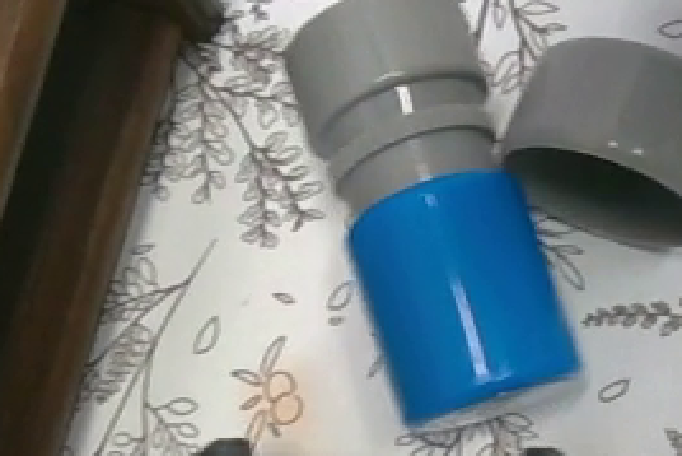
Q1. The blue cylinder at column 456, row 284 width? Report lengths in cm. Format: JSON
A1. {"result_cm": 2.5}

